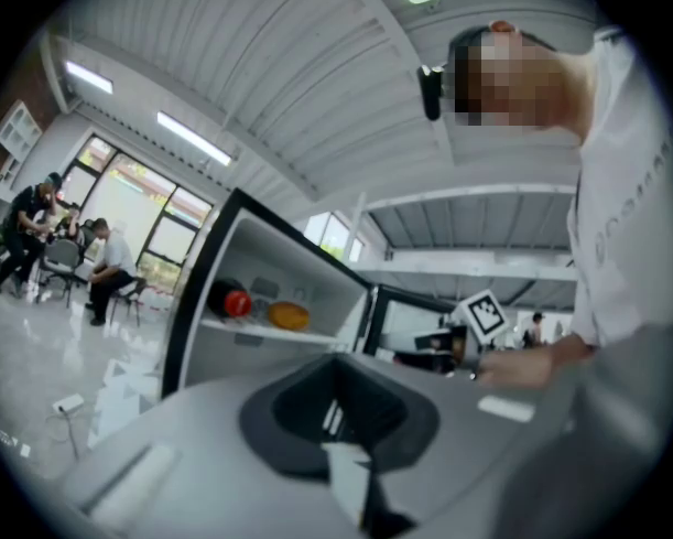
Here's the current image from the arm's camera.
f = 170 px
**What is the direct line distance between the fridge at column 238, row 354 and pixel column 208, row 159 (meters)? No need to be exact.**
2.85 meters.

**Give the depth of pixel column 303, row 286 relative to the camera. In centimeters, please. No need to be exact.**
55 centimeters.

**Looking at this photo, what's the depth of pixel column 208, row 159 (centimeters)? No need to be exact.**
181 centimeters.

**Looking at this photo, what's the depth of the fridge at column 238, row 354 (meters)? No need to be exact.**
0.38 meters.

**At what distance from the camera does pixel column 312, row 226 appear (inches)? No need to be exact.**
183 inches.

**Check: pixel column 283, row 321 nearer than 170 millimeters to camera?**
No.

